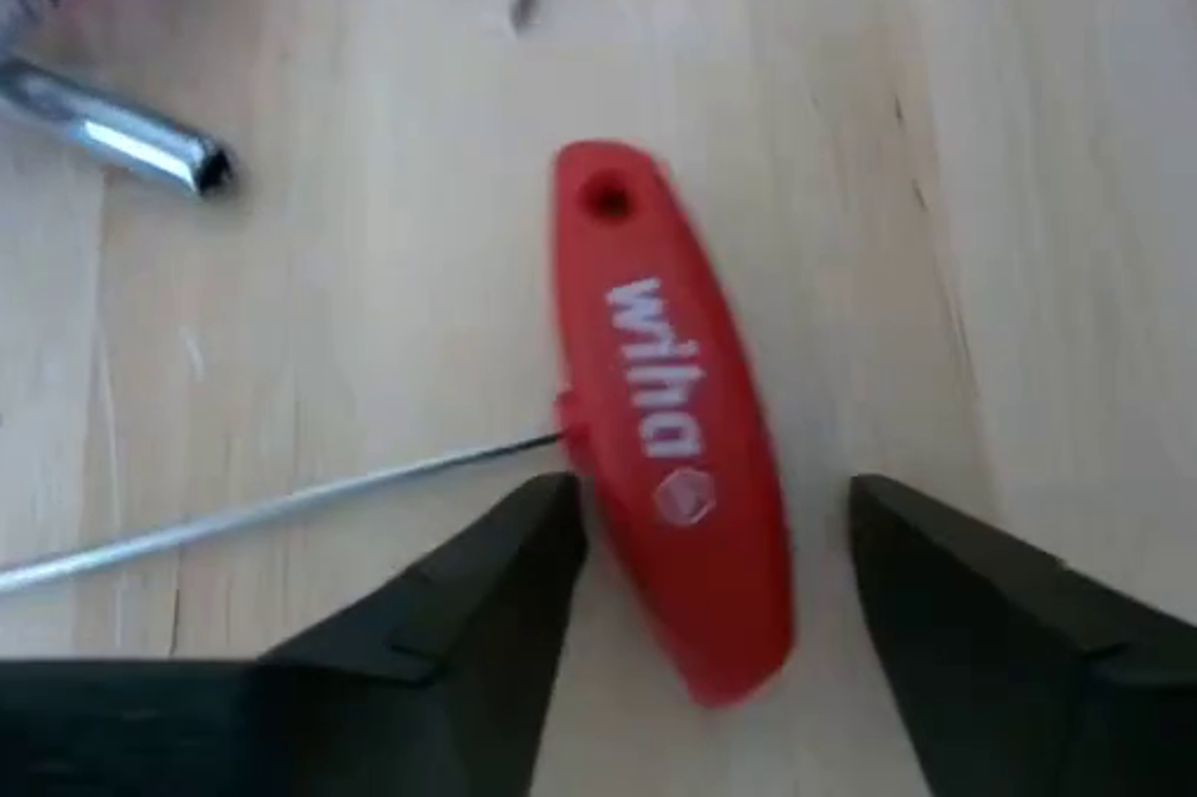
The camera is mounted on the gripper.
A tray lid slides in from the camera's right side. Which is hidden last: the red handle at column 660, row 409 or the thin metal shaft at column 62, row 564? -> the thin metal shaft
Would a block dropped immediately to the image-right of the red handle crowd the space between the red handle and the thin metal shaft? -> no
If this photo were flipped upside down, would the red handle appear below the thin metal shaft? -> yes
